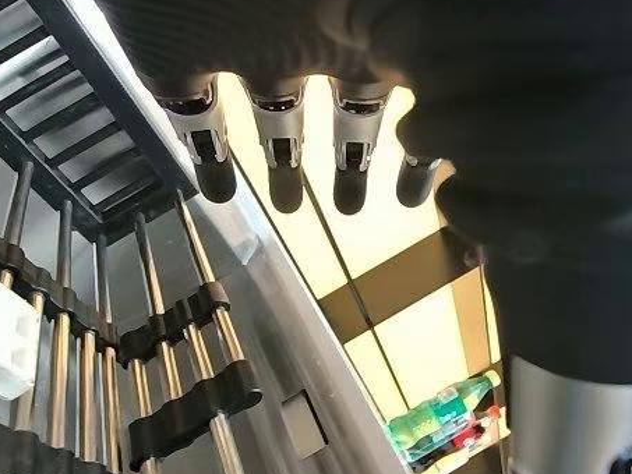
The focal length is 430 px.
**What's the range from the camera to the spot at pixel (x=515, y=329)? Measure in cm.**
~7.6 centimetres.

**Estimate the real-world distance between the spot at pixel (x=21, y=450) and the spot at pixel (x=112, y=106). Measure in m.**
~0.312 metres.

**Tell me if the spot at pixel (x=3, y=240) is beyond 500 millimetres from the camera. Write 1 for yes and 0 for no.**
0

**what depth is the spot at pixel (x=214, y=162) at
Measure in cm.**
~15.4 centimetres.

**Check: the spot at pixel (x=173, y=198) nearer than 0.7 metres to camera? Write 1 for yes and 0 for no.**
1

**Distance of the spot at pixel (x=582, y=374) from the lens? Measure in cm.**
~7.1 centimetres.

